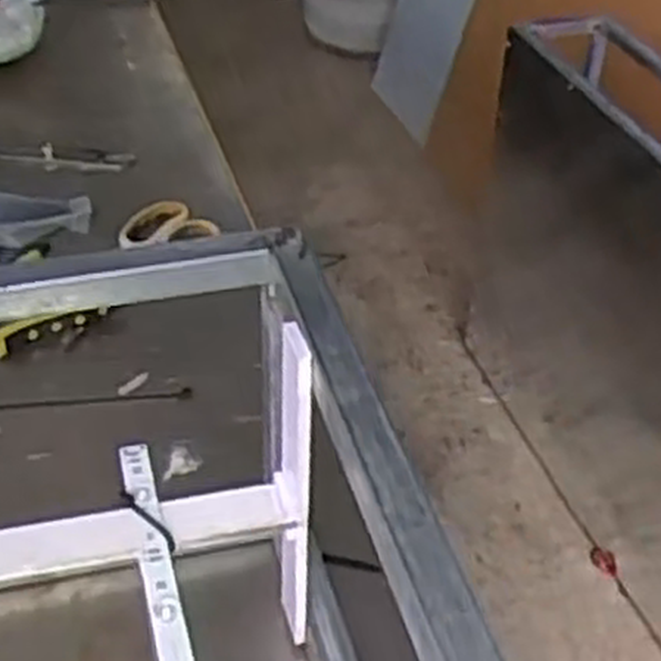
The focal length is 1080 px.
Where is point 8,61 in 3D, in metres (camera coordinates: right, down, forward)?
(-0.317, -0.265, 1.047)

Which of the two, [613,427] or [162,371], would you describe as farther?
[613,427]

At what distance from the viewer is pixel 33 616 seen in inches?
23.25

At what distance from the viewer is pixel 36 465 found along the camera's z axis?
685 mm

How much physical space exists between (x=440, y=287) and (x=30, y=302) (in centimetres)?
162.9

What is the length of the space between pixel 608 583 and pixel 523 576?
0.12m

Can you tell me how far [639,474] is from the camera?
5.508 ft

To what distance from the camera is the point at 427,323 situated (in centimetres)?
200.6

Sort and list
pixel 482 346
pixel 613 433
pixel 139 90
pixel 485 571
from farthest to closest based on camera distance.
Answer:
pixel 482 346 → pixel 613 433 → pixel 485 571 → pixel 139 90

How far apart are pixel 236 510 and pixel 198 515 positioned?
0.061 ft

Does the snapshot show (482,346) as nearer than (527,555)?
No

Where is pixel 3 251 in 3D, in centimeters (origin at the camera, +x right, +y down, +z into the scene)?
(-25.3, -6.1, 82.5)

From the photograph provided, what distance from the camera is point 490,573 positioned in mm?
1557

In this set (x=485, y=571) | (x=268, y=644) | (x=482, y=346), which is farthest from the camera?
(x=482, y=346)

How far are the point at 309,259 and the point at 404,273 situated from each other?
1.63 metres

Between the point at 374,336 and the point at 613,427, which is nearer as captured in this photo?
the point at 613,427

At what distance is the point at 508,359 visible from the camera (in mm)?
1934

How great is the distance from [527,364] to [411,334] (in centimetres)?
21.4

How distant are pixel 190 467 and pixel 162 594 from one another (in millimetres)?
215

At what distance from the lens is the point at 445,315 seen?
2.02m

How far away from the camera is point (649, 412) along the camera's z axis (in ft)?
5.85

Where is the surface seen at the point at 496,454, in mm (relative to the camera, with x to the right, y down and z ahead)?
(266, 198, 1760)

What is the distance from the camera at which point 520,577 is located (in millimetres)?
1551
